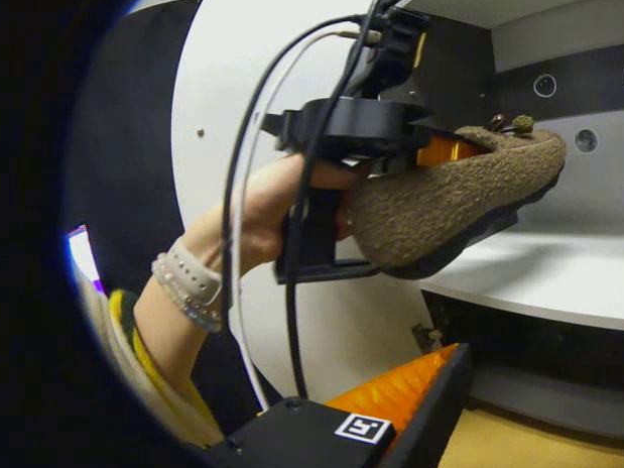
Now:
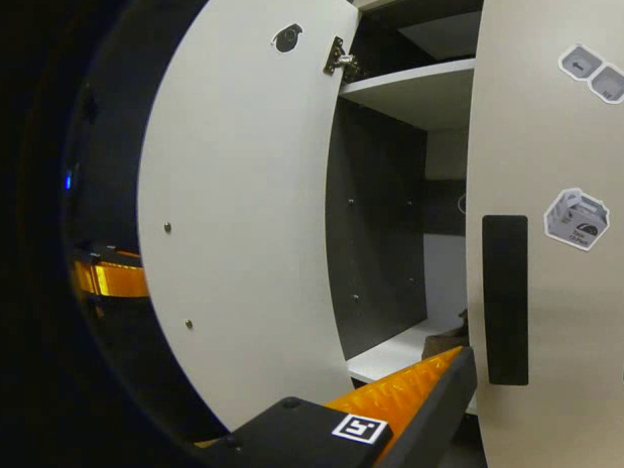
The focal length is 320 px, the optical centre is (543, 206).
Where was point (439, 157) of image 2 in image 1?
[507, 53]
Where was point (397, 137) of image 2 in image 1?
[456, 38]
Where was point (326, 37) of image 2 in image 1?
out of view
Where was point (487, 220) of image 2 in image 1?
moved
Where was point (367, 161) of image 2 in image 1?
[426, 60]
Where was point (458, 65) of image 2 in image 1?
out of view
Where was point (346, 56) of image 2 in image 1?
out of view
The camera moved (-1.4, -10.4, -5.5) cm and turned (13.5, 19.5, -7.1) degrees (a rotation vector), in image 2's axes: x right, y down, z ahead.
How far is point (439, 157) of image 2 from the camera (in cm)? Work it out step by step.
Match in image 1: (507, 53)
Lens distortion: too large to triangulate
Estimated depth ≈ 60.3 cm
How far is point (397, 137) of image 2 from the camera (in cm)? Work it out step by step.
Match in image 1: (456, 38)
Lens distortion: too large to triangulate
Estimated depth ≈ 51.6 cm
